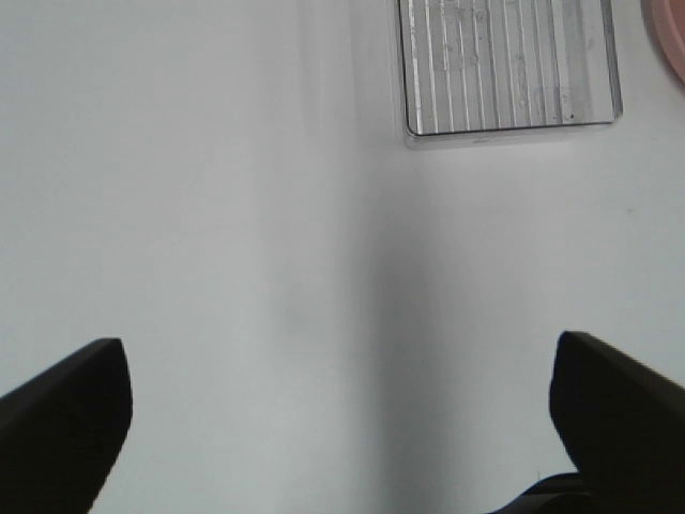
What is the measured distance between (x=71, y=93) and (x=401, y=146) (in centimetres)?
23.0

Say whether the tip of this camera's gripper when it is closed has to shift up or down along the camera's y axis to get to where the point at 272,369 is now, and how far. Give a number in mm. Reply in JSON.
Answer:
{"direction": "down", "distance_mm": 59}

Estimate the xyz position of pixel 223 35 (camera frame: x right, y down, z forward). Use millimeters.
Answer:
(-82, -137, 370)

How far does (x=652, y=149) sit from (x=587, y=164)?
0.05 metres

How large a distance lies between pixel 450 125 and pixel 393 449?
22.1 centimetres

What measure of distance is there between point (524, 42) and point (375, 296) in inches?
8.10

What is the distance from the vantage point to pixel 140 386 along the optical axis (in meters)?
0.35

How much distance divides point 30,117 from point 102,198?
75 mm

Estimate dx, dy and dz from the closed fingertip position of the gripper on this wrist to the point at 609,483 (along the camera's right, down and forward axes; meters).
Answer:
(0.051, 0.015, -0.020)

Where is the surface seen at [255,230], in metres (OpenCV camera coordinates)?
(-0.058, -0.002, 0.361)

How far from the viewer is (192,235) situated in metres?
0.36

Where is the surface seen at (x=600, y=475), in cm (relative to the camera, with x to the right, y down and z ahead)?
(5.0, 4.7, 10.3)

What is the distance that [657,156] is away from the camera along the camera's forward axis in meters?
0.37

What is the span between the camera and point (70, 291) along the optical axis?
0.36m

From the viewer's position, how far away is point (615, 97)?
0.37m

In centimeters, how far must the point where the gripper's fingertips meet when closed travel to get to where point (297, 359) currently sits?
24.0

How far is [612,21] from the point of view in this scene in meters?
0.37

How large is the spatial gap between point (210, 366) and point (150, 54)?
0.715ft

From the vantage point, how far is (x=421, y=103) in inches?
14.55

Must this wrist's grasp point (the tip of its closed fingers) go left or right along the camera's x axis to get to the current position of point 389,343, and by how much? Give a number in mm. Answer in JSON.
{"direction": "right", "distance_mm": 33}

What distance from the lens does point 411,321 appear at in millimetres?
356

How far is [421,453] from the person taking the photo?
347mm
